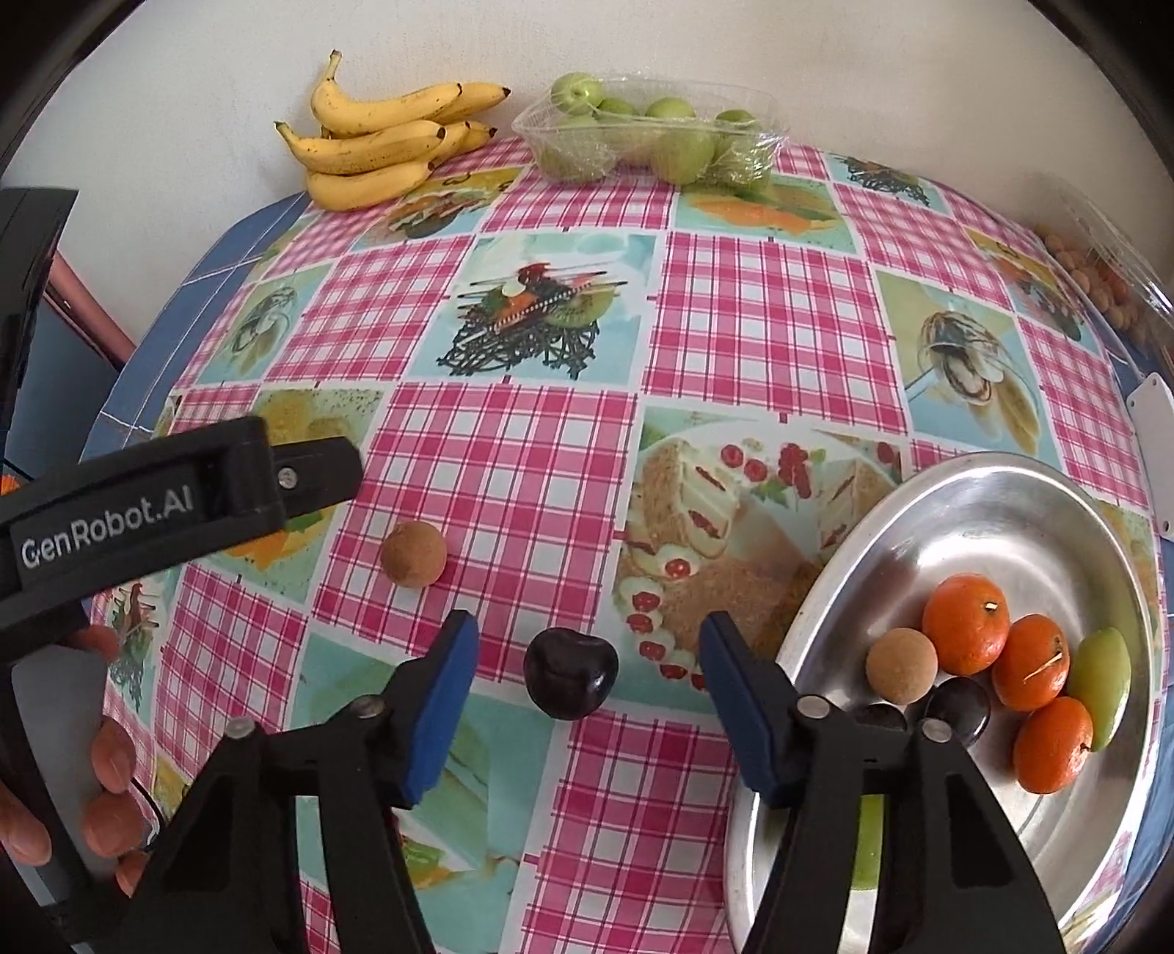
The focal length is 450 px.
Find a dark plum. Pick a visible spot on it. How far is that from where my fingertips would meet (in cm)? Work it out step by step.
Where the fingertips would meet: pixel (588, 628), depth ~ 12.9 cm
Dark plum: pixel (571, 674), depth ~ 12.7 cm
Forward = object depth - fingertip depth = 12.7 - 12.9 = -0.2 cm
Right of the fingertips ~ -0.5 cm
Down from the fingertips ~ 1.4 cm
Distance = sqrt(forward**2 + right**2 + down**2) = sqrt((-0.2)**2 + (-0.5)**2 + 1.4**2) = 1.5 cm
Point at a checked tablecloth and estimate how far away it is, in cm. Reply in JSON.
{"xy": [513, 470], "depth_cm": 18.0}
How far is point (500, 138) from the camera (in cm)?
33.4
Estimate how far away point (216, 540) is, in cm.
5.3
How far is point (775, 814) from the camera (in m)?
0.105
